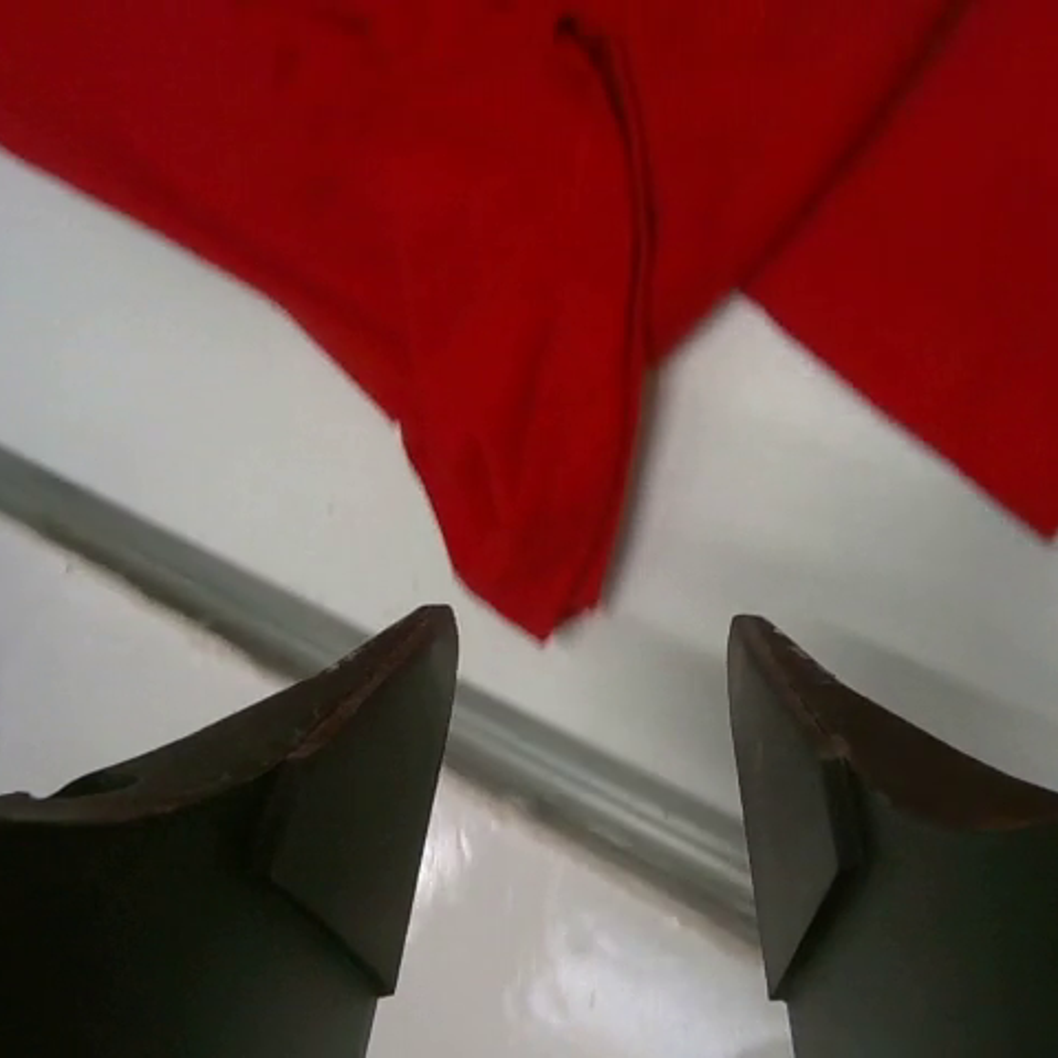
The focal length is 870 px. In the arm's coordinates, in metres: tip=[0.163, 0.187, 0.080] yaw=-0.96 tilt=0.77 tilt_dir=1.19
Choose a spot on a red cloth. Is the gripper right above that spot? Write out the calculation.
Red cloth: pixel (1017, 210)
Where the gripper would land: (733, 546)
Gap right in the image ≈ 0.055 m
Gap up in the image ≈ 0.072 m
Image right, in the arm's axes = (cos(yaw), sin(yaw)) = (cos(-0.96), sin(-0.96)) = (0.574, -0.819)
Image up, in the arm's axes = (-sin(yaw), cos(yaw)) = (0.819, 0.574)
Move = gap right * image right + gap up * image up = 0.055 * (0.574, -0.819) + 0.072 * (0.819, 0.574) = (0.091, -0.004) m
New position = tip + move = (0.163, 0.187) + (0.091, -0.004) = (0.254, 0.183) m
Length of the move = sqrt(0.091^2 + (-0.004)^2) = 0.091 m
Lined up (within 0.02 m)? 0.091 >= 0.02, so no
